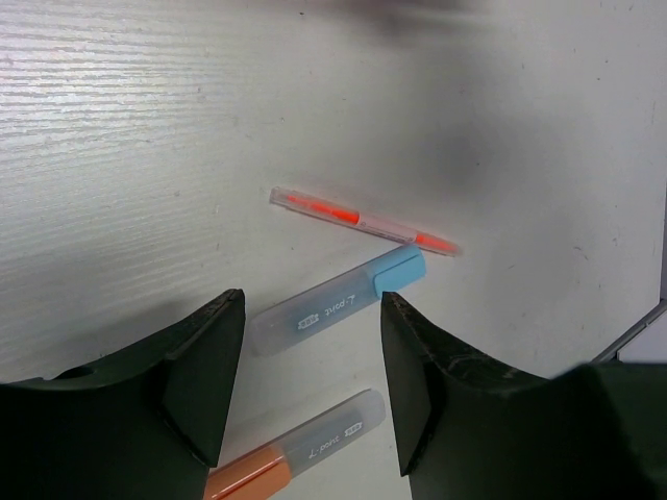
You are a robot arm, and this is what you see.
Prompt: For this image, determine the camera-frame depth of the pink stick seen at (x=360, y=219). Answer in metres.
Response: 0.238 m

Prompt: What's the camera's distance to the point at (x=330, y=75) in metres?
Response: 0.218 m

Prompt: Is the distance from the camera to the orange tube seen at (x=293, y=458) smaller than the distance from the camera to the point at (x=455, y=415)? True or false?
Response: false

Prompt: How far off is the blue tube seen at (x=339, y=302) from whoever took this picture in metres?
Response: 0.224 m

